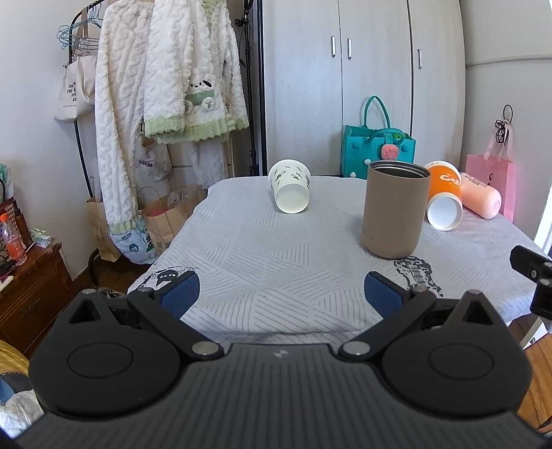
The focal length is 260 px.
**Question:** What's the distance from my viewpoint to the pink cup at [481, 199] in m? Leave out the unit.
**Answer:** 0.365

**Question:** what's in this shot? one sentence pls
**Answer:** A gripper's dark fingers are in front of a patterned grey-white surface with several cups on it, with clothes hanging on a rack at the left and a tall pale cabinet behind.

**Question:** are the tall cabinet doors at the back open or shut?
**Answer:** The cabinet doors are shut.

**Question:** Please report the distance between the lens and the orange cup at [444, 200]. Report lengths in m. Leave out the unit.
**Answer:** 0.329

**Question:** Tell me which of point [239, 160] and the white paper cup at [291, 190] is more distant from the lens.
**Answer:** point [239, 160]

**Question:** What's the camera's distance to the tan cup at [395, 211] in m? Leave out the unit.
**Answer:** 0.260

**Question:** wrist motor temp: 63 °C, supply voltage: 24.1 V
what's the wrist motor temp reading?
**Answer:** The wrist motor temp is 63 °C.

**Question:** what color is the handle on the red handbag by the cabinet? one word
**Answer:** Teal

